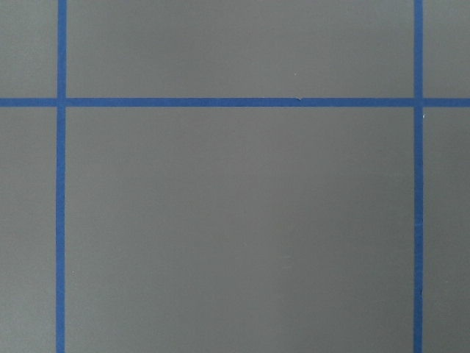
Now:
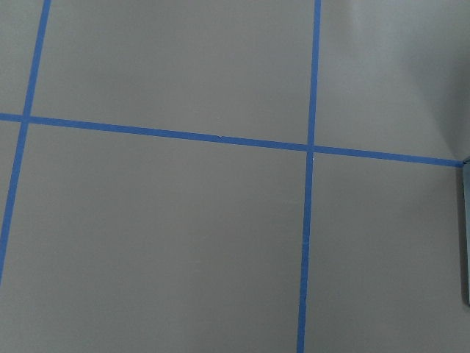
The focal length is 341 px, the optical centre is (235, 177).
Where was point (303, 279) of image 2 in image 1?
[418, 268]
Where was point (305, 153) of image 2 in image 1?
[411, 109]
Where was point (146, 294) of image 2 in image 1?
[229, 298]
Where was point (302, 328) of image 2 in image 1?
[419, 325]
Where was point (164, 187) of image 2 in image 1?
[237, 170]
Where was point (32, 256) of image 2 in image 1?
[95, 263]
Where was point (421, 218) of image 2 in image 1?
out of view
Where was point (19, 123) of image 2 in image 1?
[55, 109]
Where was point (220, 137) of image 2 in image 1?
[300, 99]
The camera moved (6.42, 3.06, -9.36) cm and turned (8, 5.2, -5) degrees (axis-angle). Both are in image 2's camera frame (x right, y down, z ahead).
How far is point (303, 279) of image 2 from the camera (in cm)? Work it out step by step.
Same point in image 1: (418, 268)
Lens distortion: small
Corrected for the turn = (418, 268) rotated by (-8, -5.2, 5) degrees = (377, 331)
Shift in x = 377 - 303 = 74 px
Pixels from centre = 377 - 235 = 142 px
Depth = (focal length · move right - pixels from centre · move ahead) / shift = (341 · 6.42 - 142 · (-9.36)) / 74 = (2189.22 - (-1329.12)) / 74 = 3518.34 / 74 = 47.5 cm
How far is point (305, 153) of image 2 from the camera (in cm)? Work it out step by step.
Same point in image 1: (411, 109)
Lens distortion: small
Corrected for the turn = (411, 109) rotated by (-8, -5.2, 5) degrees = (374, 173)
Shift in x = 374 - 305 = 69 px
Pixels from centre = 374 - 235 = 139 px
Depth = (focal length · move right - pixels from centre · move ahead) / shift = (341 · 6.42 - 139 · (-9.36)) / 69 = (2189.22 - (-1301.04)) / 69 = 3490.26 / 69 = 50.6 cm
